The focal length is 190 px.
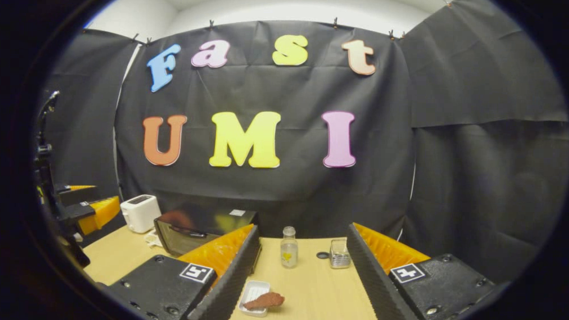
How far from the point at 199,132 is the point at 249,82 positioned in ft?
1.240

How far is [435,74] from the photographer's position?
51.9cm

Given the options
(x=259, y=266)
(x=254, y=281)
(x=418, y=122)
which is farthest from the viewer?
(x=418, y=122)

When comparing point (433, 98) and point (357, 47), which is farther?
point (357, 47)

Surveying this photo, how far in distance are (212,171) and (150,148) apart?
431 mm

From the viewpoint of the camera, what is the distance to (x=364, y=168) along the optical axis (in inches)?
32.56

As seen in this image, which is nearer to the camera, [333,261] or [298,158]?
[333,261]

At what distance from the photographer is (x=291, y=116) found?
839mm

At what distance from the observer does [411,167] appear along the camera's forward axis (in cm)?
79.4

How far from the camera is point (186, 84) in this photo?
2.601ft

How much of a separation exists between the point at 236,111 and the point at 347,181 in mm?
678

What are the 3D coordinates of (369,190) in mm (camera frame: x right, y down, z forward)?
(429, 176, 830)

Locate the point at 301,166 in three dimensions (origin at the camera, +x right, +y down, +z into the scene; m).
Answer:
(0.080, 0.035, 0.847)

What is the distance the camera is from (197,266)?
0.072 meters

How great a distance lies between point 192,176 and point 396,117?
111.4 cm

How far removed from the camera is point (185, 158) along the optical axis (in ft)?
2.721

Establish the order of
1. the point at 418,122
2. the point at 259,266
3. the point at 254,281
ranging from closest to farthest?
1. the point at 254,281
2. the point at 259,266
3. the point at 418,122

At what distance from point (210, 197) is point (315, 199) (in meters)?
0.530

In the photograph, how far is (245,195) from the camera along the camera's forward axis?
868mm

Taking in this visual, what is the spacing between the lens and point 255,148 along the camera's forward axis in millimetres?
860

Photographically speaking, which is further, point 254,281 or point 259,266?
point 259,266

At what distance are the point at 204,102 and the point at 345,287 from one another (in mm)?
1089

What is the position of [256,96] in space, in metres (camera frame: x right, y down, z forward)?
(-0.145, -0.357, 0.842)
